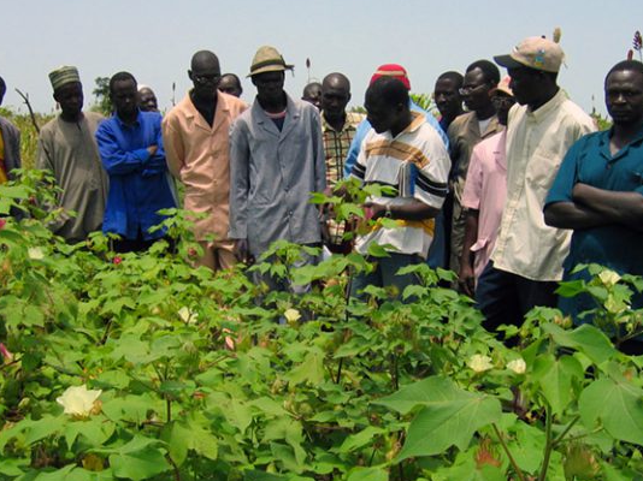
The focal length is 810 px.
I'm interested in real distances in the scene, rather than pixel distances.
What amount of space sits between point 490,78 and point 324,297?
287cm

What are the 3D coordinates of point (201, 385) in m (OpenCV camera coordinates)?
(-0.27, 0.33, 1.85)

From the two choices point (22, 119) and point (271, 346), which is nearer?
point (271, 346)

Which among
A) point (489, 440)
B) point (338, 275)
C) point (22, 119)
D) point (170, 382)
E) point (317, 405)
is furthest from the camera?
point (22, 119)

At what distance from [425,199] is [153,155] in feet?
7.08

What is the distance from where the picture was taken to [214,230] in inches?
202

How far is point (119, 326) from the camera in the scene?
3.05 m

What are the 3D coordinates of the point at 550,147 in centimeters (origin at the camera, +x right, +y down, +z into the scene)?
(102, -42, 365)

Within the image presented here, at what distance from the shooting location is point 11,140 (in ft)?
18.0

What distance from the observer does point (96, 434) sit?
4.91 feet

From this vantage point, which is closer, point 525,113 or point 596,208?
point 596,208

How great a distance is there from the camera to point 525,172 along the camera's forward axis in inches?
147

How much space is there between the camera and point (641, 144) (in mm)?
3206

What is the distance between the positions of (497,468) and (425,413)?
175 millimetres

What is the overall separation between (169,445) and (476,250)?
9.76 ft

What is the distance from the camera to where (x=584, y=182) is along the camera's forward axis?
10.8ft

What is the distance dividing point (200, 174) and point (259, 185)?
0.52 m

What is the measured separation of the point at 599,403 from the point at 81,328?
64.5 inches

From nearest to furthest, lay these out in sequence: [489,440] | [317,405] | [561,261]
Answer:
1. [489,440]
2. [317,405]
3. [561,261]

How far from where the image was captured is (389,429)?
6.24ft

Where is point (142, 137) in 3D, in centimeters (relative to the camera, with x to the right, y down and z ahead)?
(-118, -68, 538)

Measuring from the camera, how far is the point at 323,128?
5647 millimetres

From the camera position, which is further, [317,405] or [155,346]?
[317,405]
